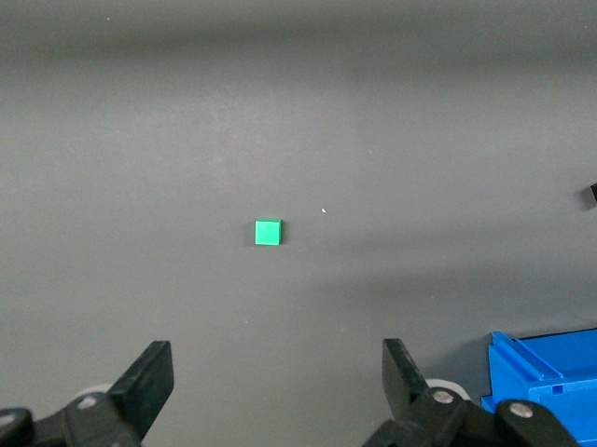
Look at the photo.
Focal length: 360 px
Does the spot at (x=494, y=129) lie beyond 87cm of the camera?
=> no
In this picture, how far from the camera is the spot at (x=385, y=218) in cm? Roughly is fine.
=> Close to 57cm.
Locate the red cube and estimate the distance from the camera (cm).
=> I can't spot any red cube.
